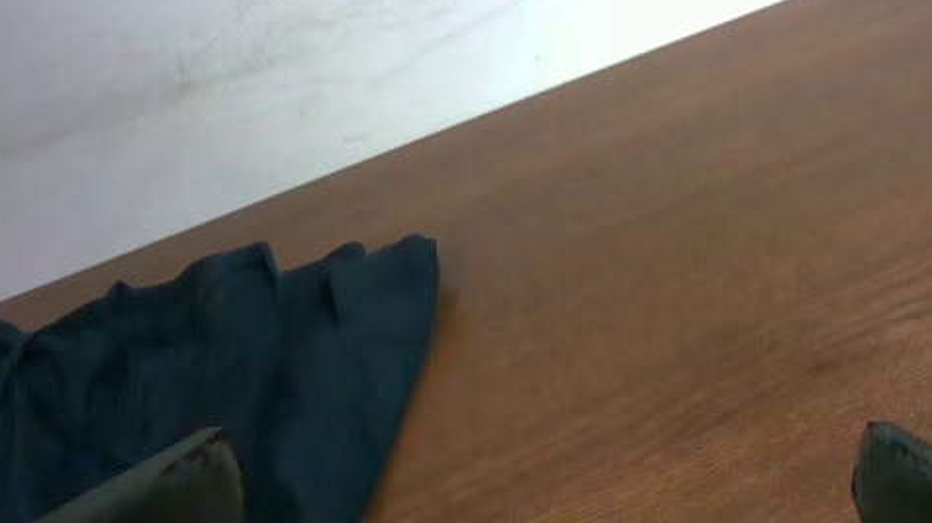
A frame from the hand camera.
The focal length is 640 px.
Q: The distance from the gripper fingertips to the fabric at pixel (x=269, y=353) is what, in cm? Return JSON.
A: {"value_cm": 27.4}
